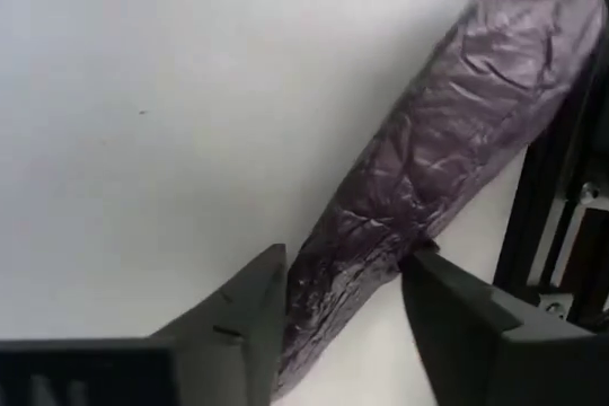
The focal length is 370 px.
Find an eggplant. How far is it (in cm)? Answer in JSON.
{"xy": [432, 169], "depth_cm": 8.3}
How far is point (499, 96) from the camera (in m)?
0.080
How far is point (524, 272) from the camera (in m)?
0.120
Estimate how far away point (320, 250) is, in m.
0.092
